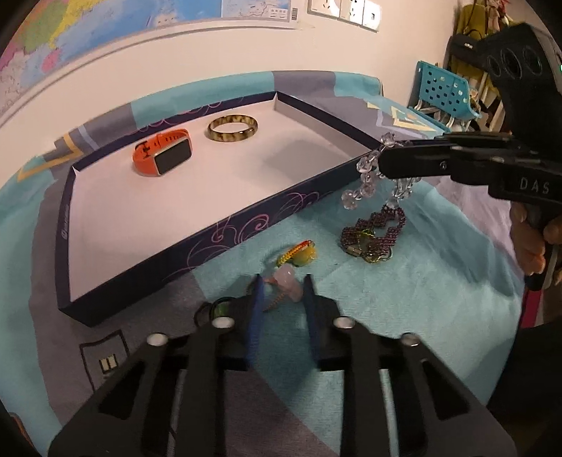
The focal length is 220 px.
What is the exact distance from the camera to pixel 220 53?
265mm

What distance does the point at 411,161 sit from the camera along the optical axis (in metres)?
0.103

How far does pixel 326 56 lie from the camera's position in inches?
14.56

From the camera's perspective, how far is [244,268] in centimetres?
13.5

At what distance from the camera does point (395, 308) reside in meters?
0.122

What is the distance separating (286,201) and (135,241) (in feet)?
0.380

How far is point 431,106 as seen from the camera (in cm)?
61.3

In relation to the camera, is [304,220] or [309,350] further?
[304,220]

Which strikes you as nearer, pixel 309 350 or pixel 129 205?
pixel 309 350

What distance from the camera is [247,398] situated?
0.285 feet

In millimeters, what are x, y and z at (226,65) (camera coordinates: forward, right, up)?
(287, -92, 276)

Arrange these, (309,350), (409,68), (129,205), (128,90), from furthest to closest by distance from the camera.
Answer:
(409,68), (128,90), (129,205), (309,350)

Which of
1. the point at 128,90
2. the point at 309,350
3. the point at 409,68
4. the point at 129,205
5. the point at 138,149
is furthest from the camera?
the point at 409,68

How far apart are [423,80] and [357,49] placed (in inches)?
16.67

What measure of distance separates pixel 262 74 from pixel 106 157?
11.64 inches

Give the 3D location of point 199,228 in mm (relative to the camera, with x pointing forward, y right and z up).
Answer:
(150, -59, 0)

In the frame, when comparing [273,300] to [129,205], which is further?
[129,205]

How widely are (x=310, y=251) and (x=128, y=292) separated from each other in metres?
0.114

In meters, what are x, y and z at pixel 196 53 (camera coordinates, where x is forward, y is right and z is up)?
(0.242, -0.133, 0.274)

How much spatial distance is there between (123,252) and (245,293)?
96 mm

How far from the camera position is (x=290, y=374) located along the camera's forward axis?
0.318 ft

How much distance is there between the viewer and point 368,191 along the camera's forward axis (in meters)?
0.125

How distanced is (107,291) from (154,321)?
34mm
